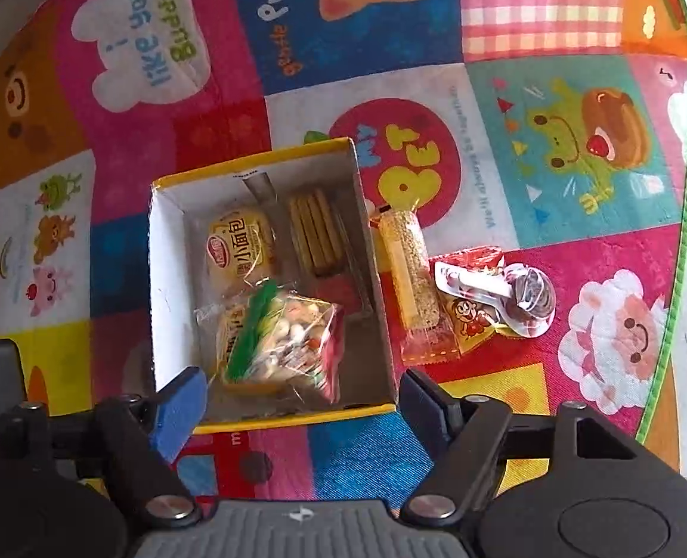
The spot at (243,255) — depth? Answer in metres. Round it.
0.34
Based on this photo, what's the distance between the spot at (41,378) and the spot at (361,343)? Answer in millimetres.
326
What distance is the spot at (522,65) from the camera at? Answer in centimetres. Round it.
39
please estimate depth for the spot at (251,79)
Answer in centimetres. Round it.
39
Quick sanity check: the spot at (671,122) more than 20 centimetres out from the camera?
Yes.
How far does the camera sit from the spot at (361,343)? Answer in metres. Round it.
0.32
